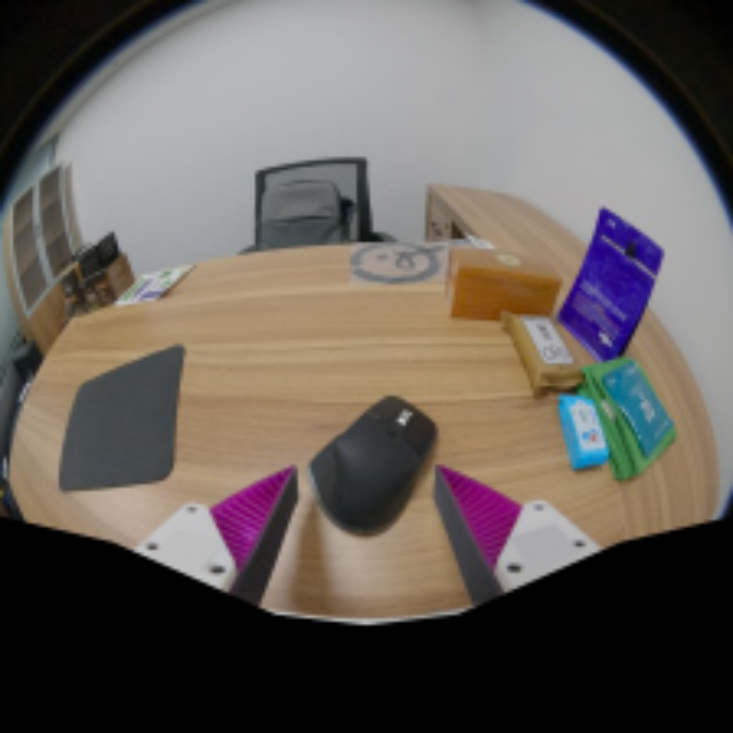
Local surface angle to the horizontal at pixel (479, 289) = 88 degrees
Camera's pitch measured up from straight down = 44 degrees
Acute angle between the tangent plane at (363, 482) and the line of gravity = 61 degrees
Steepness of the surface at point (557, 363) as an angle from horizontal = 10 degrees
